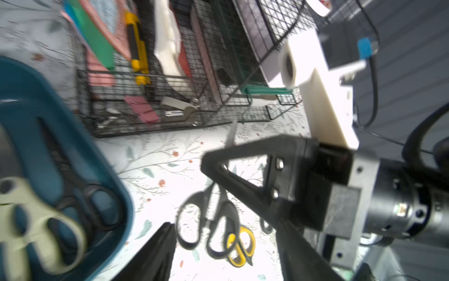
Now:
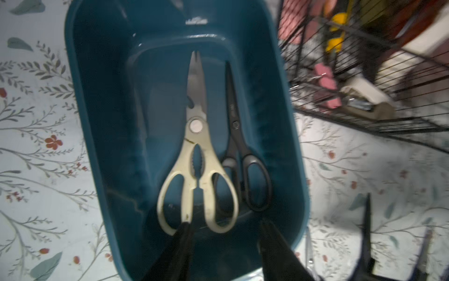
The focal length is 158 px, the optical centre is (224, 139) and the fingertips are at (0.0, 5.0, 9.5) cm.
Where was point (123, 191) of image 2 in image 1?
out of view
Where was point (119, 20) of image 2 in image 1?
out of view
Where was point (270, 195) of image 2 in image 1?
[120, 209]
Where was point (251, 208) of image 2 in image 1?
[105, 229]
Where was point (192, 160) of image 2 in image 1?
[14, 219]
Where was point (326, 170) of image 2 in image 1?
[175, 166]
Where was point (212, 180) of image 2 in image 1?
[47, 226]
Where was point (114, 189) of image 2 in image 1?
out of view
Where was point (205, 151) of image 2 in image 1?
[27, 205]
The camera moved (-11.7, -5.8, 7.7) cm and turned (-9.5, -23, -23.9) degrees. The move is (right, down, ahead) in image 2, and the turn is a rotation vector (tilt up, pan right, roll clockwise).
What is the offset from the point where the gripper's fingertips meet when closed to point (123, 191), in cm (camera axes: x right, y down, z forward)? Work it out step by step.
Match in image 1: out of view, so can't triangulate
Depth by eye ≈ 13.3 cm
Right of the camera ≈ -8.5 cm
Down from the camera ≈ 4.1 cm
From the fingertips = (right, down, depth) - fingertips = (-8.5, 4.1, 13.3) - (0.0, 5.0, 9.5) = (-8.5, -0.9, 3.8) cm
Between the fingers? no
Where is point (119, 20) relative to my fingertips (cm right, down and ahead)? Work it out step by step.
Match in image 1: out of view, so can't triangulate
Depth by eye ≈ 15.0 cm
Right of the camera ≈ -10.0 cm
Down from the camera ≈ -10.7 cm
From the fingertips = (right, down, depth) - fingertips = (-10.0, -10.7, 15.0) - (0.0, 5.0, 9.5) = (-10.0, -15.7, 5.5) cm
Between the fingers? no
